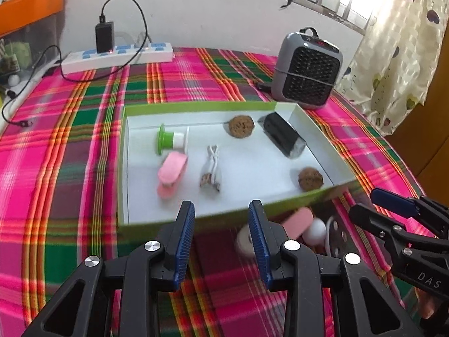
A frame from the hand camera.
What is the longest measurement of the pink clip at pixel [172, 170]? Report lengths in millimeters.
45 millimeters end to end.
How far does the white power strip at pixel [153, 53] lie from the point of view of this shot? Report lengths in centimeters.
The depth is 37.2 centimeters.
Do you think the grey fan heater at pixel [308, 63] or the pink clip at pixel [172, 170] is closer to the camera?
I'd say the pink clip.
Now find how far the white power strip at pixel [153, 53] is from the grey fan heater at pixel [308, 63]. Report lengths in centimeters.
Somewhere around 30.0 centimeters.
